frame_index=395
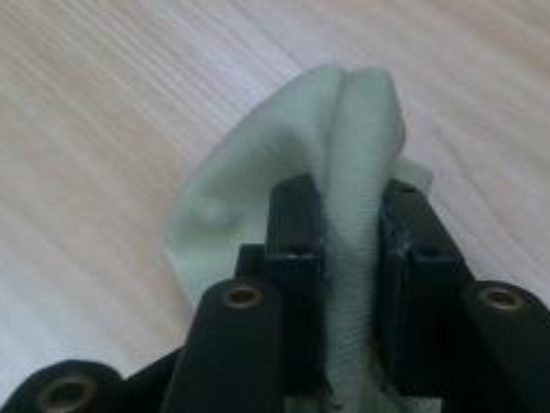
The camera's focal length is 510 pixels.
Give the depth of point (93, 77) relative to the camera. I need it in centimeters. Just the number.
16.6
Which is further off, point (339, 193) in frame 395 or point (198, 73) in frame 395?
point (198, 73) in frame 395
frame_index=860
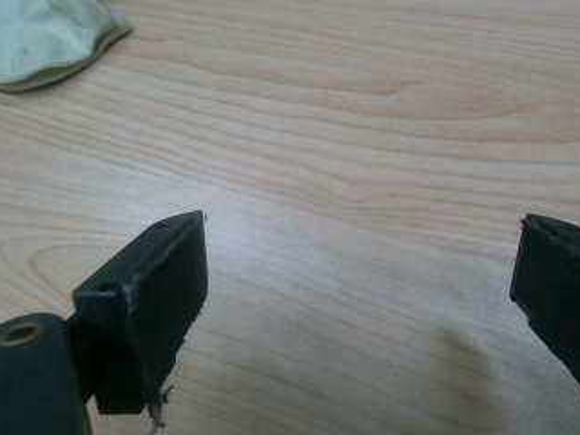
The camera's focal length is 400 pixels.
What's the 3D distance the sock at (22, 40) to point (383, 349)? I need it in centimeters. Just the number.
23.5
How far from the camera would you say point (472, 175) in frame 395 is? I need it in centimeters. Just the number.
15.1
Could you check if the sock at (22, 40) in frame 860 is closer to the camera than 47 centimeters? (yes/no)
Yes.
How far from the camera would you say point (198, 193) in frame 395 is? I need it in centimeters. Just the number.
13.3
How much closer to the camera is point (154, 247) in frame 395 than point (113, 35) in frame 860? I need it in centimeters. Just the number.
7.2
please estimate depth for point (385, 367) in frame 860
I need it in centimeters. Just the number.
11.0
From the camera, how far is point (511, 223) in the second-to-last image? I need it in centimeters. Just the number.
14.6
